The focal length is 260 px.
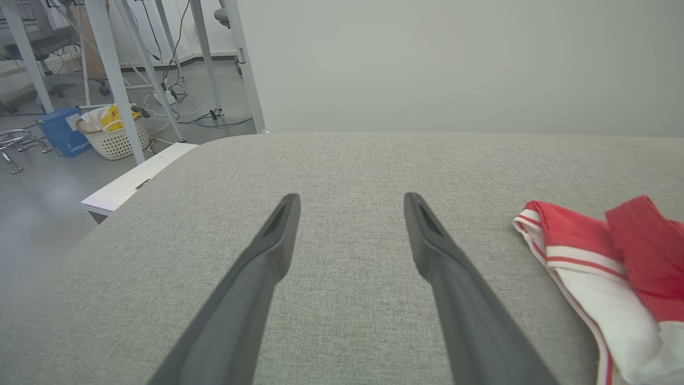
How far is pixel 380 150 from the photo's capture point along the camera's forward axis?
1.231 feet

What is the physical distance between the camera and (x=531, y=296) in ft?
0.617

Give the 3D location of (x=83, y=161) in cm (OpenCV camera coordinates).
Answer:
(-135.3, -10.2, 129.9)

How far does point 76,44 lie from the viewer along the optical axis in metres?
1.960

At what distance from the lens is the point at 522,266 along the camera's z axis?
0.208 metres

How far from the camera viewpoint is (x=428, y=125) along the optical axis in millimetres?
657

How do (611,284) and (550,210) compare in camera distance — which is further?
(550,210)

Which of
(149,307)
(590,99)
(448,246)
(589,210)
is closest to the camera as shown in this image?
(448,246)

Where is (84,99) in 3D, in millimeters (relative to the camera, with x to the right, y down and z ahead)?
(-2069, -654, 1990)

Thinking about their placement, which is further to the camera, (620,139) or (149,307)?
(620,139)

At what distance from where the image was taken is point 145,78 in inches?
88.68

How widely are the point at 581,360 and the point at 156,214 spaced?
404 mm

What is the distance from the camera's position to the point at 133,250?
0.837 ft

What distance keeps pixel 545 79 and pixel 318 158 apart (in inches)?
21.49

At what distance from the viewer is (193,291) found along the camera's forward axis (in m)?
0.213

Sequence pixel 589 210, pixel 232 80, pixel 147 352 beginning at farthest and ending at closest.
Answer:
pixel 232 80
pixel 589 210
pixel 147 352

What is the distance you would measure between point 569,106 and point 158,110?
2.137m

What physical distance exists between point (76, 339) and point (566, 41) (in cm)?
83.6

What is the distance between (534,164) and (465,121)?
1.126ft

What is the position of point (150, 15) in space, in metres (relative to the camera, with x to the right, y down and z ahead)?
(-1.611, -1.392, 2.101)

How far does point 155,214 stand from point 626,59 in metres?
0.883

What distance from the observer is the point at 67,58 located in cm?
216.3

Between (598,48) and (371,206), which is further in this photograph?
(598,48)
